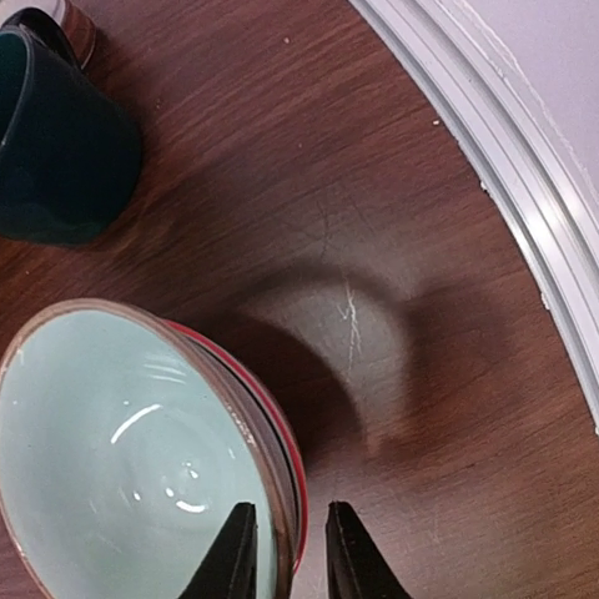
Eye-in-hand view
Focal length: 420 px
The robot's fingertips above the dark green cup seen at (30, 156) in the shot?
nope
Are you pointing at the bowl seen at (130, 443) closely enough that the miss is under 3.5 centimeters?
nope
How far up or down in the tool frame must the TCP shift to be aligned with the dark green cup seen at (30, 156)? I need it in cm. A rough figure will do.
8 centimeters up
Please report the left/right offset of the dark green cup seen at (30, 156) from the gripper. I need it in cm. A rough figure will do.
9 centimeters to the left
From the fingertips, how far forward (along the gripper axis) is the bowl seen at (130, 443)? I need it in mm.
roughly 52 millimeters
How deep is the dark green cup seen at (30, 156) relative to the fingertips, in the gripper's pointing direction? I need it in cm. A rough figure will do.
roughly 8 centimeters
